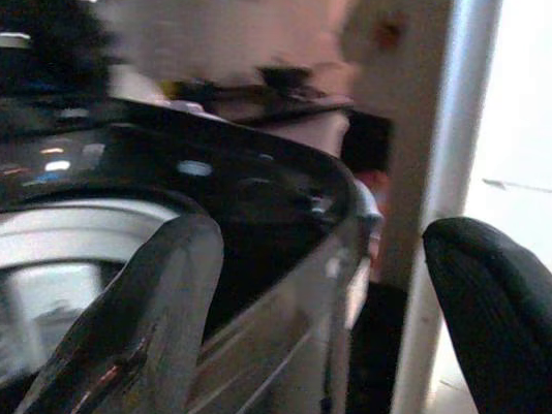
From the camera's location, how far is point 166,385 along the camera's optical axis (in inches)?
2.74

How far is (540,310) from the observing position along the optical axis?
0.207 feet

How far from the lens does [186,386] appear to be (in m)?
0.08

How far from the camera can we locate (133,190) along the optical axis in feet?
1.71

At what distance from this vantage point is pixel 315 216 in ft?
1.18

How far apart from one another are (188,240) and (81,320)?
0.080 feet

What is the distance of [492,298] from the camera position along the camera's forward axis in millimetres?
72

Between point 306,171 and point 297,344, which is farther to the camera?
point 306,171

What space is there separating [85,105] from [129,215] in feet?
0.47

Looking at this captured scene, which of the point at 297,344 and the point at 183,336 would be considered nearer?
the point at 183,336

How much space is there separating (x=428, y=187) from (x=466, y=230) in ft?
1.20

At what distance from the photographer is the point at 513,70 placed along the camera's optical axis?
36.4cm

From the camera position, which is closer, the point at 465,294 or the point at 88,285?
the point at 465,294

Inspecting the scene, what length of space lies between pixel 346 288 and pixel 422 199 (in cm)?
14.5

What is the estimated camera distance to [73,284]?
0.60m

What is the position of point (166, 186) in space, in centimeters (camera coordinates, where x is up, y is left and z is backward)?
(2.4, 12.7, -49.6)

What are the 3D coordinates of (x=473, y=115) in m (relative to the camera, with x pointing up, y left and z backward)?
(0.087, -0.187, -0.384)

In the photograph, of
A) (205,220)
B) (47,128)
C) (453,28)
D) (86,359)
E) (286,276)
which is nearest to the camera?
(86,359)

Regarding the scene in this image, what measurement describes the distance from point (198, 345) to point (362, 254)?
31.0 centimetres

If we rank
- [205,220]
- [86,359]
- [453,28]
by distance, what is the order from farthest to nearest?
1. [453,28]
2. [205,220]
3. [86,359]

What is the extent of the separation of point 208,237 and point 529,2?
1.242 feet

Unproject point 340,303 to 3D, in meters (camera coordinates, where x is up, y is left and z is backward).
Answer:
(-0.081, -0.055, -0.355)

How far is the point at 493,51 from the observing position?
0.36m
